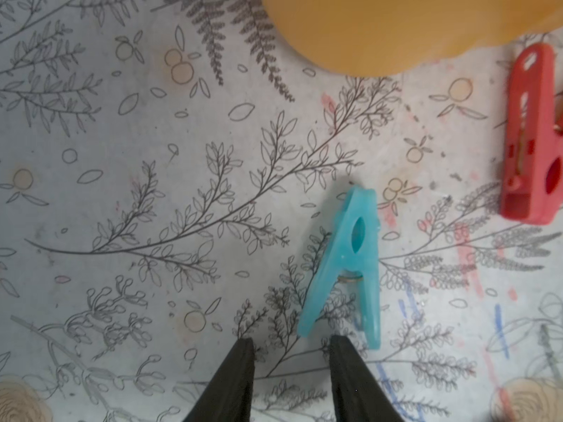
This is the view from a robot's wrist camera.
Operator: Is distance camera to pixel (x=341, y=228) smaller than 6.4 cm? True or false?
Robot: false
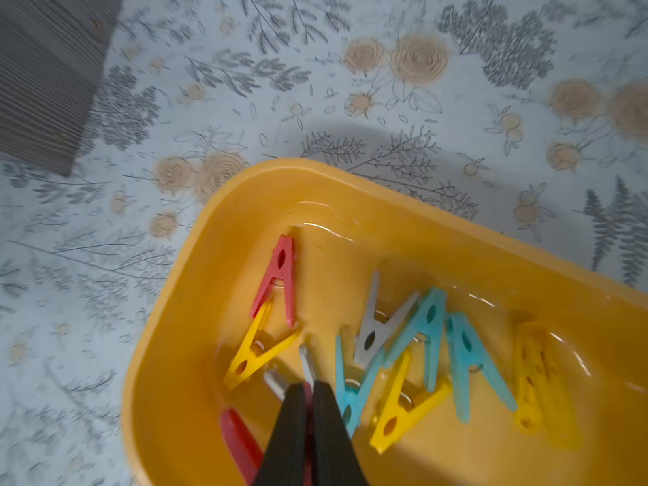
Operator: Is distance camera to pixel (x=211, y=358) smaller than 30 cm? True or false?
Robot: true
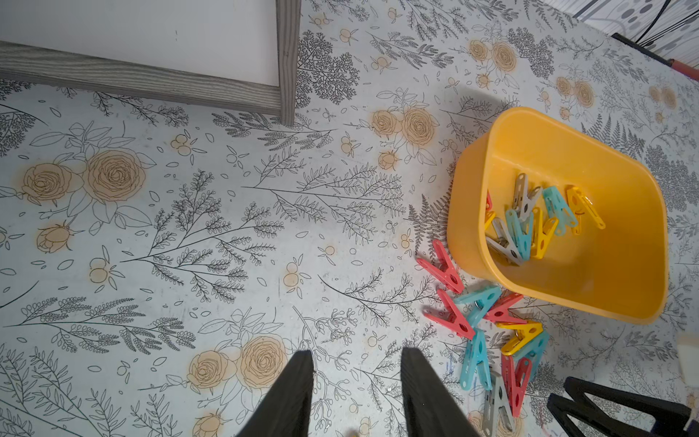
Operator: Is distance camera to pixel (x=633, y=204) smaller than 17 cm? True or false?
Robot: false
